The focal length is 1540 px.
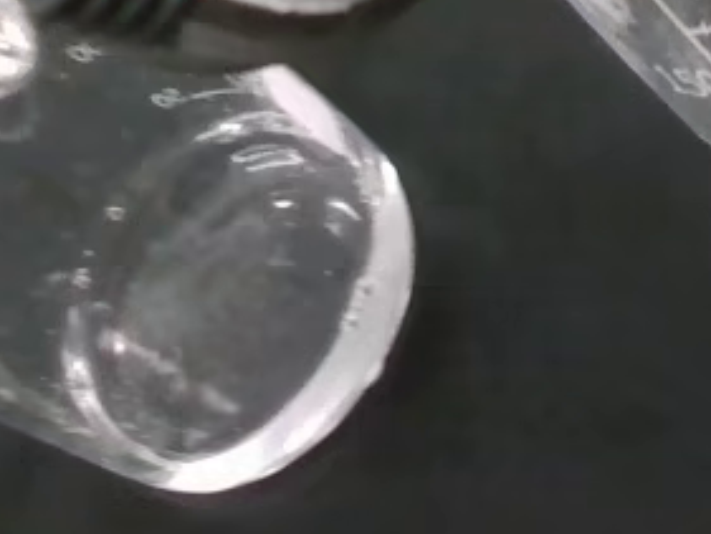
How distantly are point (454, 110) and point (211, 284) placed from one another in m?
0.048

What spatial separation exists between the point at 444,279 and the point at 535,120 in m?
0.028

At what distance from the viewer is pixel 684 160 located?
0.216 metres

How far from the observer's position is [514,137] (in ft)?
0.770

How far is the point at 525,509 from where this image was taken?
0.207 m

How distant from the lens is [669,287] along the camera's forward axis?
0.687 feet

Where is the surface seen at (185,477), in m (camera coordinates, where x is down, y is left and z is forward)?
(0.031, 0.025, 0.235)

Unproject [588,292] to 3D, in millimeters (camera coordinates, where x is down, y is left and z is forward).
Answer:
(4, -33, 216)

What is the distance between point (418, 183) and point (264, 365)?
37 mm

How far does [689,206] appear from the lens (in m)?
0.213

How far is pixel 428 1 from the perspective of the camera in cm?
25.6

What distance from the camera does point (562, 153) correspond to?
0.228m

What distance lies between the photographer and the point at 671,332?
0.677 feet

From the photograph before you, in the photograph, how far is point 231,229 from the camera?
0.819 feet

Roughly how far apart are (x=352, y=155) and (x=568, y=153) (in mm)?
35

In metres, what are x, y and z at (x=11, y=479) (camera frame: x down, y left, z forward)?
(0.035, 0.056, 0.262)

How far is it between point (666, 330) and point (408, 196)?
5.2cm
